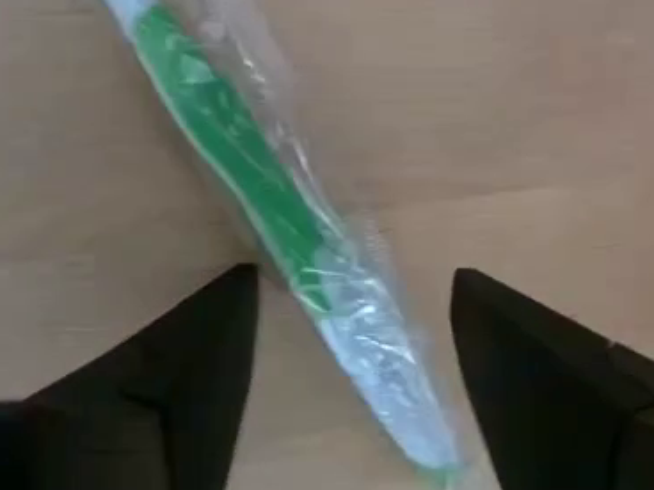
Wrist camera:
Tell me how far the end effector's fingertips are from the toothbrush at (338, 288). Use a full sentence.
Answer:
From the end effector fingertips to the toothbrush at (338, 288) it is 7 millimetres.
